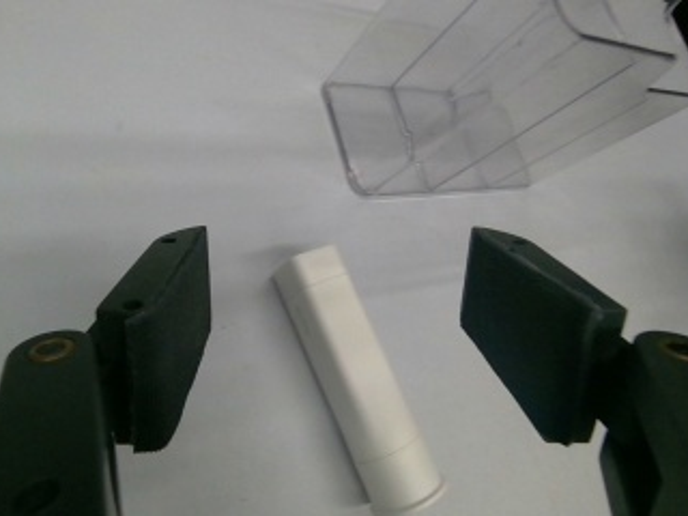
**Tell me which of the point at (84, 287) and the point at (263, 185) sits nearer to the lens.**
The point at (84, 287).

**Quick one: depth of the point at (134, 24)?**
0.176 metres.

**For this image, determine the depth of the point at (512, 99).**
0.177 metres.

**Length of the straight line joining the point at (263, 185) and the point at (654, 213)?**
0.302 metres.

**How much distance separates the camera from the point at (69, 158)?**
0.148 metres.

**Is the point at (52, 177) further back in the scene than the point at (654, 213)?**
No.

